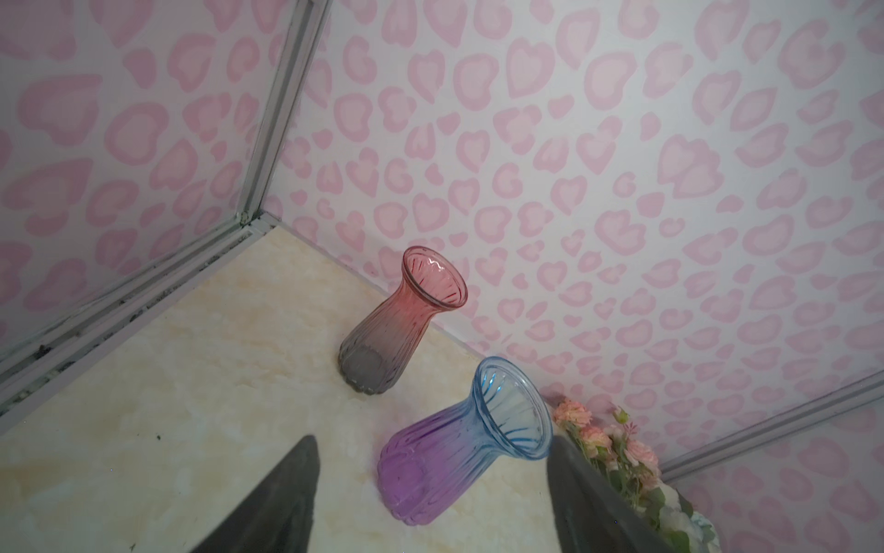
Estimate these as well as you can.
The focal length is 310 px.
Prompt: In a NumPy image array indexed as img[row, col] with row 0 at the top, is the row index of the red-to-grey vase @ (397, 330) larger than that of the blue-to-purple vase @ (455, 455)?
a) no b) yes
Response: a

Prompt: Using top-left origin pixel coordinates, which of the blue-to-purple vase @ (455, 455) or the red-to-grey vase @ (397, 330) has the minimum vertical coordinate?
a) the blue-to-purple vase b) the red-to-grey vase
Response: b

